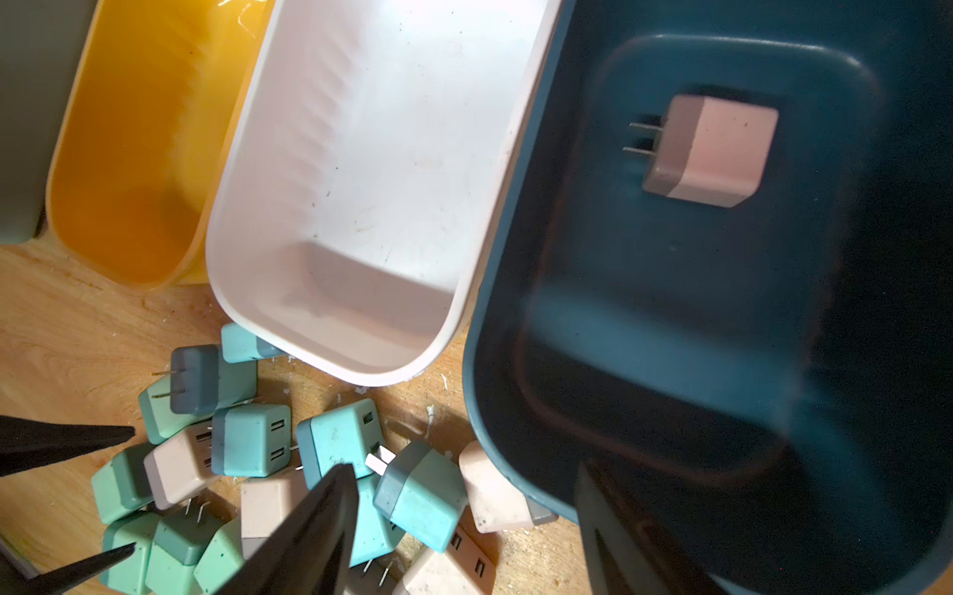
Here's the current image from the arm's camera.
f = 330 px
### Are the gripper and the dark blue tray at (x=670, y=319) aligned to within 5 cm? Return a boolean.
false

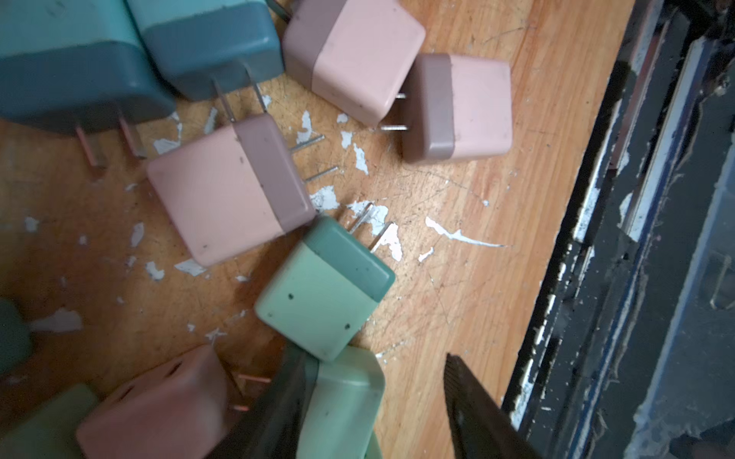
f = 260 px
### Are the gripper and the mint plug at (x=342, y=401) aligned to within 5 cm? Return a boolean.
true

